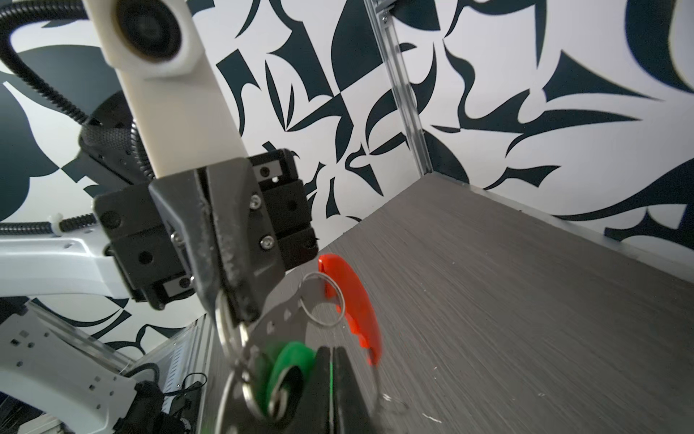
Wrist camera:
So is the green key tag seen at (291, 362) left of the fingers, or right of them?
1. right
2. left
2.
